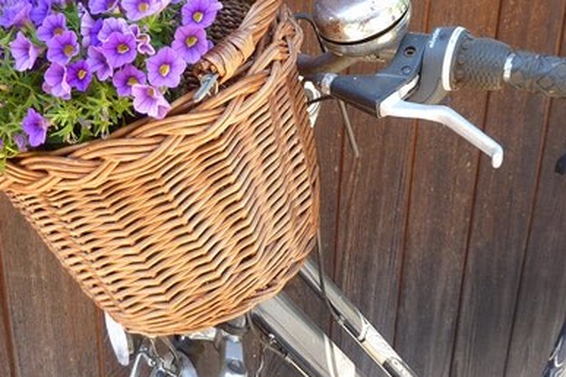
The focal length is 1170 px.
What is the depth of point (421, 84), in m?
0.97
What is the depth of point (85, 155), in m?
0.81
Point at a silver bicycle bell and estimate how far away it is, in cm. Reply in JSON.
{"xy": [366, 10], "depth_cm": 92.7}
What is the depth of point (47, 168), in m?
0.81
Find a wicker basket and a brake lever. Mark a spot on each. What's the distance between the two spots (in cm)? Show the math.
Wicker basket: at (192, 183), depth: about 85.1 cm
Brake lever: at (407, 85), depth: about 95.2 cm
Gap across the image: about 18.5 cm
Depth gap = 95.2 - 85.1 = 10.1 cm
Total distance = sqrt(gap across the image^2 + depth gap^2) = sqrt(18.5^2 + 10.1^2) = 21.1 cm
